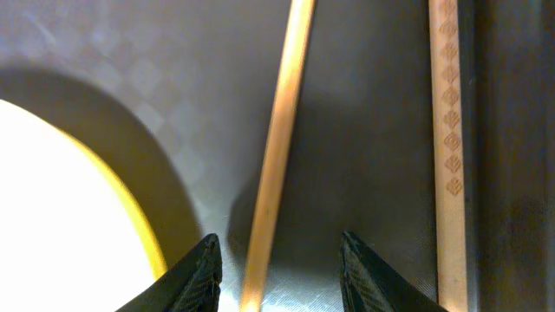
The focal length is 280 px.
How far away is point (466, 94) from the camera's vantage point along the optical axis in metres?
0.092

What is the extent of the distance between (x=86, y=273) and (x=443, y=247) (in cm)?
13.8

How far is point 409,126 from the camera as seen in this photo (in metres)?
0.095

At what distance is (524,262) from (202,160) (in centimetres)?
11.0

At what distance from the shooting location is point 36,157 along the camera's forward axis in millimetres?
116

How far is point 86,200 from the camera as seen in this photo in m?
0.117

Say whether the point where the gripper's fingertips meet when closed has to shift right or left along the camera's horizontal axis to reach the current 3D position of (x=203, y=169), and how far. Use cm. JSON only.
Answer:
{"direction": "left", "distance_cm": 2.7}

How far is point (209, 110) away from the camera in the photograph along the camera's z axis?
0.350ft

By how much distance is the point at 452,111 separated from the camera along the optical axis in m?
0.090

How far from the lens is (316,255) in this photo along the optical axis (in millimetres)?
101

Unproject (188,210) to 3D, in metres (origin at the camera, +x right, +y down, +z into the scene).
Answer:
(-0.033, 0.021, 0.108)

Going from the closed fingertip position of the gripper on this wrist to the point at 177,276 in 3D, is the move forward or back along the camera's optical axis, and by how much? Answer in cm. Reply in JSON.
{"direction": "back", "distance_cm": 3.0}

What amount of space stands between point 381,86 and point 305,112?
2.7cm

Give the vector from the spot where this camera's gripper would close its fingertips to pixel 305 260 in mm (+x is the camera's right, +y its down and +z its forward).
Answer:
(11, 3, 7)

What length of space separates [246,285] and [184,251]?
2.8 centimetres

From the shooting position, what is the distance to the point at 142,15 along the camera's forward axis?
0.111 meters

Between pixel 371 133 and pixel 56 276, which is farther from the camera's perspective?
pixel 56 276

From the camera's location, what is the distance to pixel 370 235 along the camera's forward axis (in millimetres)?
98

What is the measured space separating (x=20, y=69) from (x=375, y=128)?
14.8cm

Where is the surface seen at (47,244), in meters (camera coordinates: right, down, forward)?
(-0.099, 0.039, 0.121)

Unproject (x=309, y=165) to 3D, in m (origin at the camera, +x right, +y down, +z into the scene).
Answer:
(0.012, 0.004, 0.101)

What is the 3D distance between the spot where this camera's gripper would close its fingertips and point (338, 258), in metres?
0.023

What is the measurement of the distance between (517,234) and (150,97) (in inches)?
5.29

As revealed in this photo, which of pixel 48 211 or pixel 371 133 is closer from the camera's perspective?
pixel 371 133

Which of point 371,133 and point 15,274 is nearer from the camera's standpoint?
point 371,133
